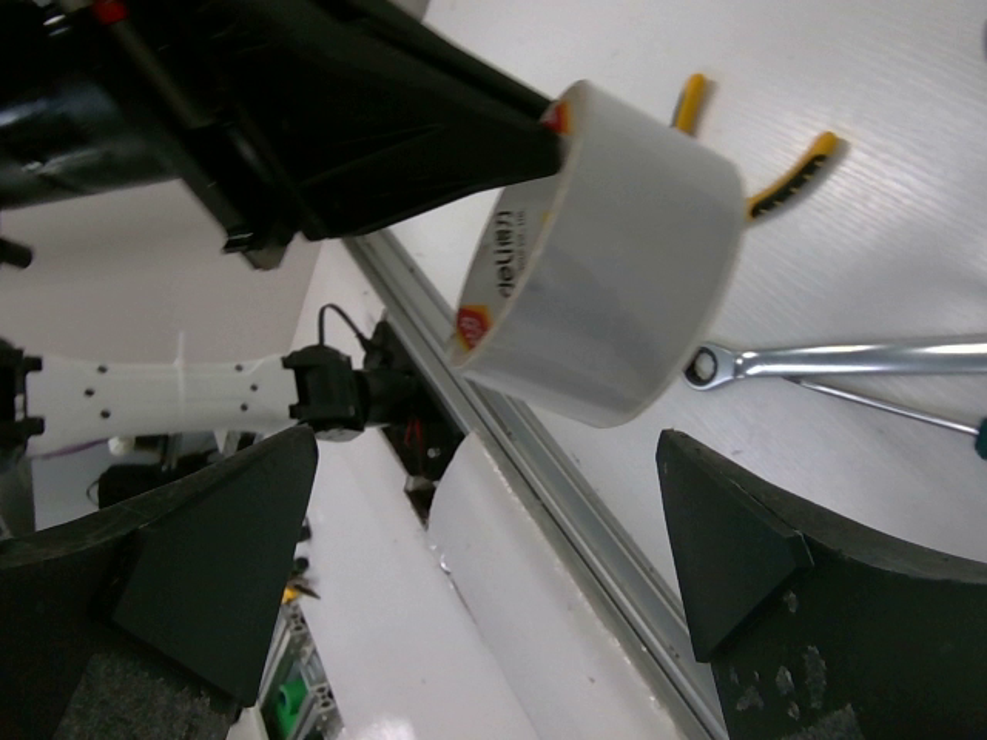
In this image, the depth of the short green-handled screwdriver is roughly 32.7 cm.
Looking through the camera, the wrench is about 39.0 cm away.
For the fingers to line up with the short green-handled screwdriver, the hand should shift 19.8 cm right.
The lateral correction needed for the wrench is to the right.
